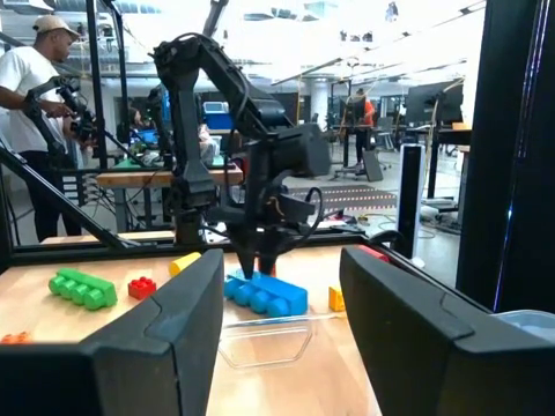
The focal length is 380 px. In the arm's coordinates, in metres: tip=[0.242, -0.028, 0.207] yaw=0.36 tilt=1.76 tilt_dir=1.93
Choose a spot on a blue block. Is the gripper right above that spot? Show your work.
Blue block: at (274, 298)
Spot straight below the gripper: below the image
Error right in the image ≈ 0.031 m
Error up in the image ≈ 0.380 m
Image right, in the arm's axes = (cos(yaw), sin(yaw)) = (cos(0.36), sin(0.36)) = (0.936, 0.352)
Image up, in the arm's axes = (-sin(yaw), cos(yaw)) = (-0.352, 0.936)
Move = error right × image right + error up × image up = 0.031 × (0.936, 0.352) + 0.380 × (-0.352, 0.936) = (-0.105, 0.367) m
New position = tip + move = (0.242, -0.028) + (-0.105, 0.367) = (0.137, 0.339) m
Length of the move = √((-0.105)² + 0.367²) = 0.382 m
Lined up (within 0.02 m)? 0.382 ≥ 0.02, so no
